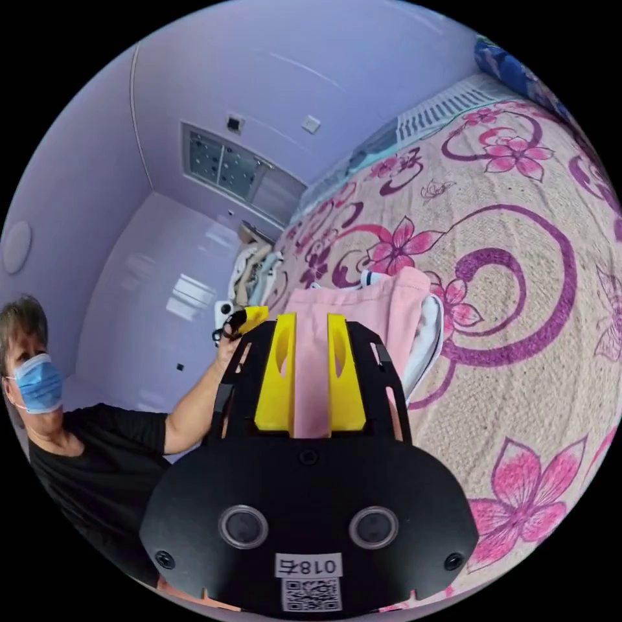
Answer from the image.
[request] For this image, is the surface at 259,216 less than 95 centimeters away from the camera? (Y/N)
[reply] N
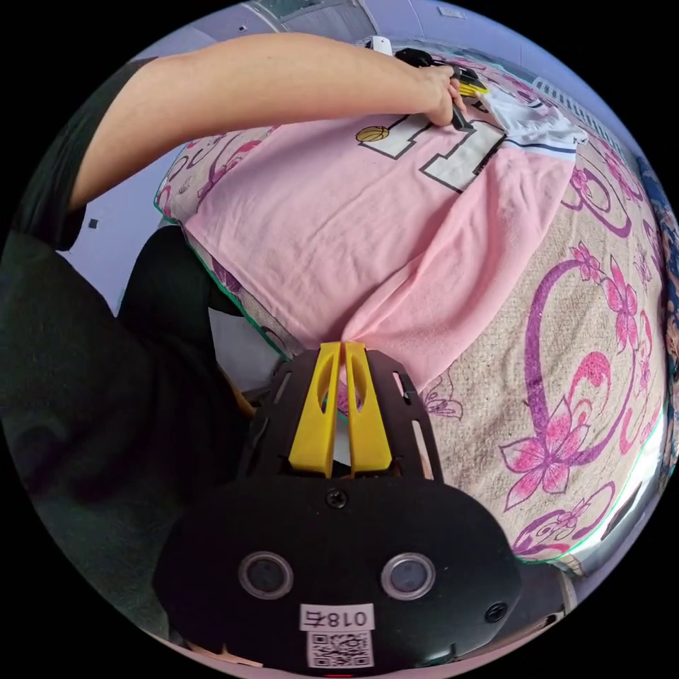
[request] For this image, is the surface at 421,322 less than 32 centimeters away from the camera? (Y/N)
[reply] Y
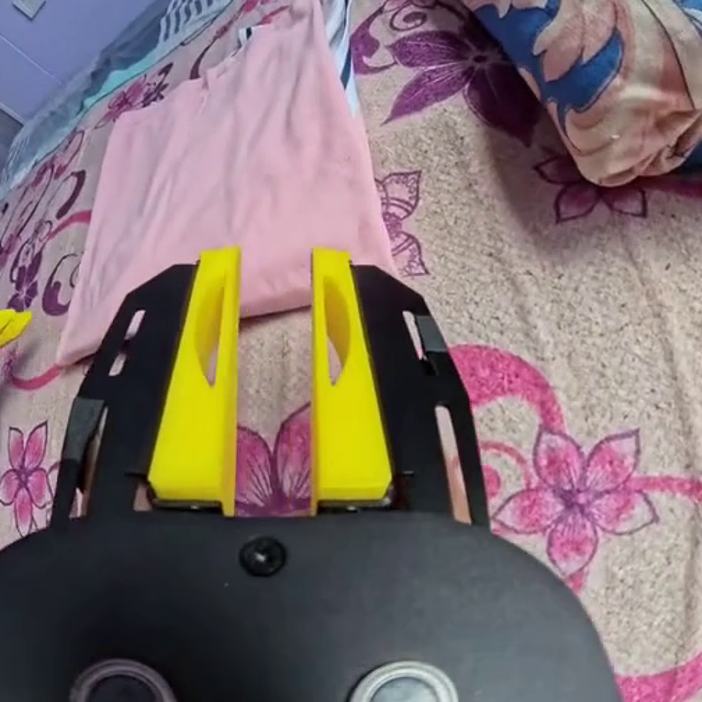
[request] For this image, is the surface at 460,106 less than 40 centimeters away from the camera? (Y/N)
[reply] Y
